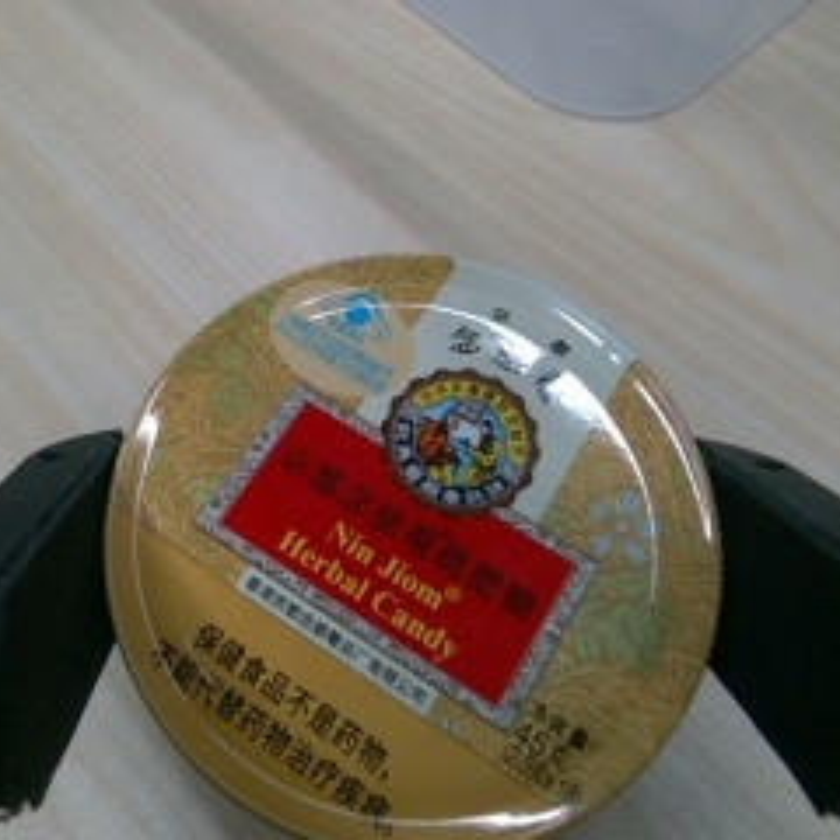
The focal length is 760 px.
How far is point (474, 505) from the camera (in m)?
0.079
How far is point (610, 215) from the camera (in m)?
0.165
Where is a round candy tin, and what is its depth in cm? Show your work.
Pixel: (411, 533)
Endpoints: (110, 546), (715, 546)
Size in the image = 715 - 110 = 605 px
Real size ≈ 6.3 cm
Distance from the camera = focal length × real size / size in the image = 760 × 6.3 / 605 = 7.9 cm
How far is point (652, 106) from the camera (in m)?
0.177
